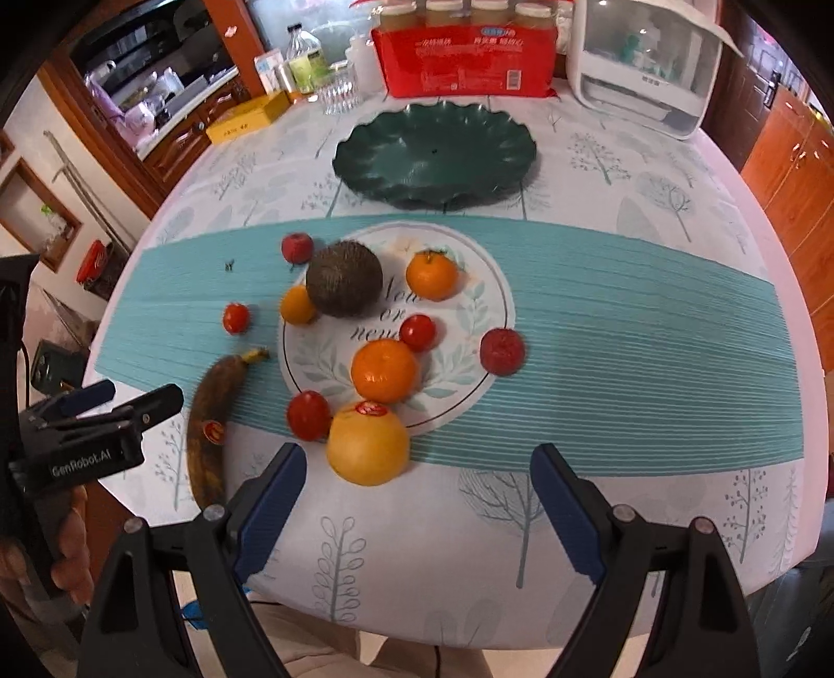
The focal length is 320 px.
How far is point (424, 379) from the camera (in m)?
0.24
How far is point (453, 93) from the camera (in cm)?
39.9
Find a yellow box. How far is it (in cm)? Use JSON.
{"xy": [256, 113], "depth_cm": 44.0}
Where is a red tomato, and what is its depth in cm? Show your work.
Position in the image: (308, 410)
Edge pixels: (302, 391), (314, 440)
Size in the image = sqrt((314 - 302)^2 + (440 - 391)^2) = 50 px
Real size: about 3.6 cm
Depth = focal length * real size / size in the image = 320 * 3.6 / 50 = 23.0 cm
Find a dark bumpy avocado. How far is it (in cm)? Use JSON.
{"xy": [343, 274], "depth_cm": 22.0}
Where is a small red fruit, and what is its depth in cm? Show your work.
Position in the image: (502, 349)
Edge pixels: (502, 328), (502, 376)
Size in the image = 376 - 328 = 48 px
Real size: about 3.3 cm
Depth = focal length * real size / size in the image = 320 * 3.3 / 48 = 22.0 cm
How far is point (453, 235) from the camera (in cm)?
28.3
